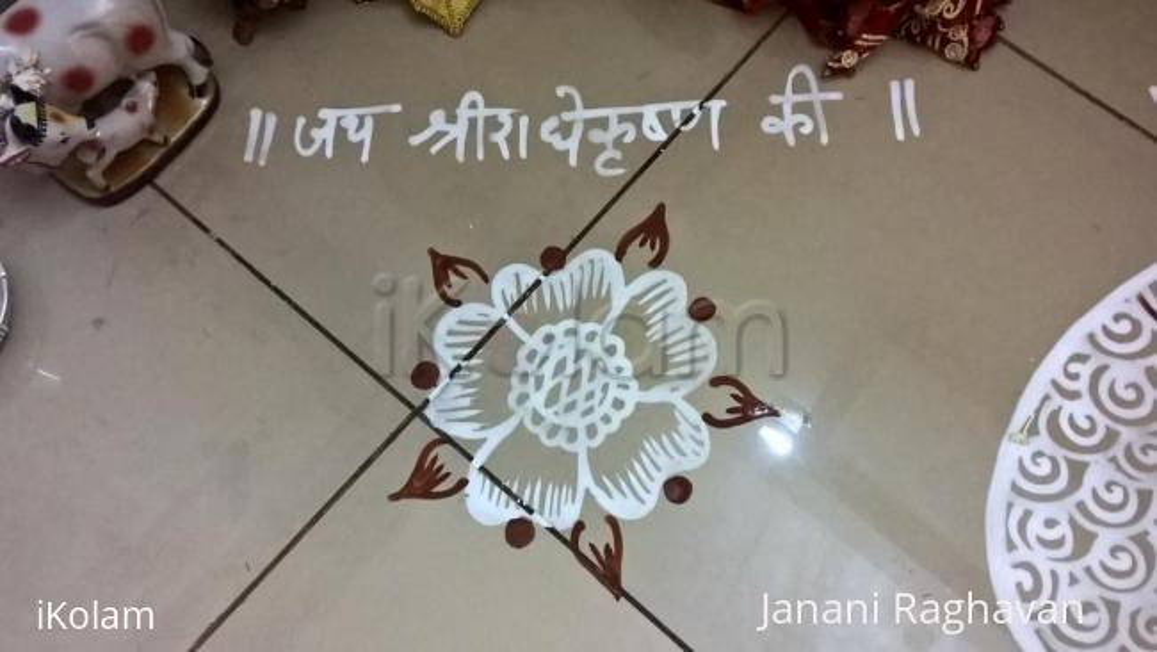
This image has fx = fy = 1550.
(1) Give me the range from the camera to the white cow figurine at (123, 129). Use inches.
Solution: Maybe 43 inches.
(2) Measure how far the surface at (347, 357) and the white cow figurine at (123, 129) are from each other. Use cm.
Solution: Roughly 22 centimetres.
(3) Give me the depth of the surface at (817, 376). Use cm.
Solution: Maybe 106 centimetres.
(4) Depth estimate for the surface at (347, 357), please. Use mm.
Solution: The depth is 1081 millimetres.
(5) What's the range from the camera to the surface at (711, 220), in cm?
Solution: The depth is 111 centimetres.
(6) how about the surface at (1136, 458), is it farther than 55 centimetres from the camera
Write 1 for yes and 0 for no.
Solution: 1
